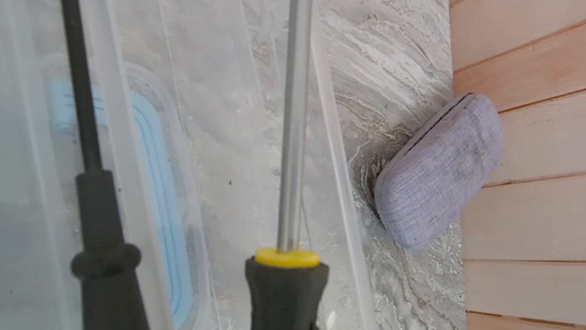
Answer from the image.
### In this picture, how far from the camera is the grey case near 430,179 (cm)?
29.1 cm

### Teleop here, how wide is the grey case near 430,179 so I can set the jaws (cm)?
6.5 cm

